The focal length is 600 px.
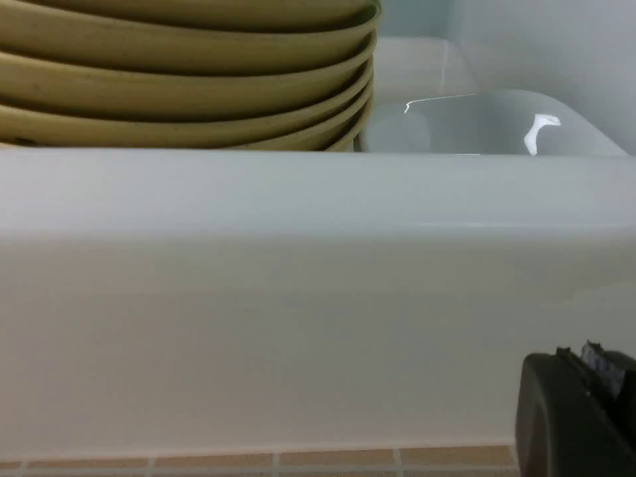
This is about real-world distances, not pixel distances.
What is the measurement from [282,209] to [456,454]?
0.15m

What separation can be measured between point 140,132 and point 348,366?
0.11 m

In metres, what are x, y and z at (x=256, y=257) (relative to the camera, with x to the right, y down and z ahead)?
(-0.014, 0.004, 0.138)

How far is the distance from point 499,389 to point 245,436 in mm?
94

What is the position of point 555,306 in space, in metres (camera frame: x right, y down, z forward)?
(0.065, 0.019, 0.162)

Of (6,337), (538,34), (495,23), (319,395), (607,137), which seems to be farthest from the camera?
(495,23)

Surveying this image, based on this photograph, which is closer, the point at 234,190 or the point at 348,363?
the point at 234,190

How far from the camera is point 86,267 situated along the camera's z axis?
13.8 cm

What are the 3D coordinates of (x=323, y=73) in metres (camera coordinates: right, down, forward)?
(0.002, -0.066, 0.240)

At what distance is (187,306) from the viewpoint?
0.507 ft

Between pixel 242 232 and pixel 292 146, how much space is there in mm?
121

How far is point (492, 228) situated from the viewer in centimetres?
13.4

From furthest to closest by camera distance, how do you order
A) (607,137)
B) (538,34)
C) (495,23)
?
1. (495,23)
2. (538,34)
3. (607,137)

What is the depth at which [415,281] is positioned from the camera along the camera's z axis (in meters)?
0.15

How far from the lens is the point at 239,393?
0.639 feet

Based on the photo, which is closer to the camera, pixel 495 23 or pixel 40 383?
pixel 40 383

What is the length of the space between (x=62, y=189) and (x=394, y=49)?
510 mm

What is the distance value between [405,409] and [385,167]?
0.335 ft

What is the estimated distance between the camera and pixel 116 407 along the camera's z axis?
20.0 cm

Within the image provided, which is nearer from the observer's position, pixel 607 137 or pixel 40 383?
pixel 40 383

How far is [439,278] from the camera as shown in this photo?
0.475ft

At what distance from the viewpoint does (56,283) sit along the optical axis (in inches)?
5.59

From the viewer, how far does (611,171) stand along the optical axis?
14.8 centimetres
